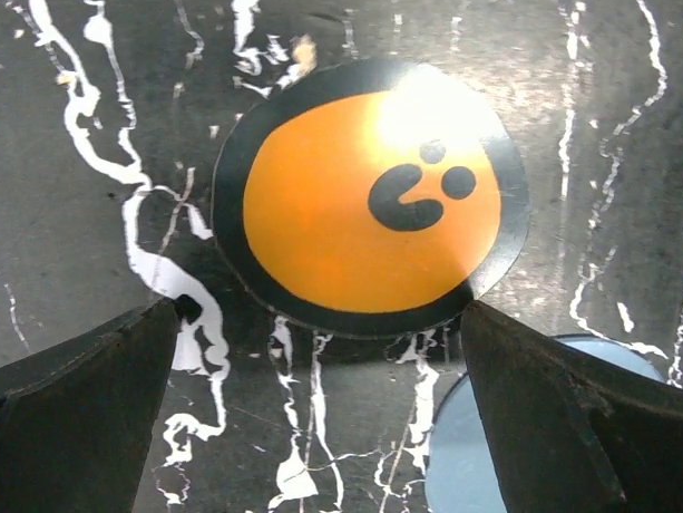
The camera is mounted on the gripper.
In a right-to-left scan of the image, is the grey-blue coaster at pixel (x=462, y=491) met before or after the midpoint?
Before

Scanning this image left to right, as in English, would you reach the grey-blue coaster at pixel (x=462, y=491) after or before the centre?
After

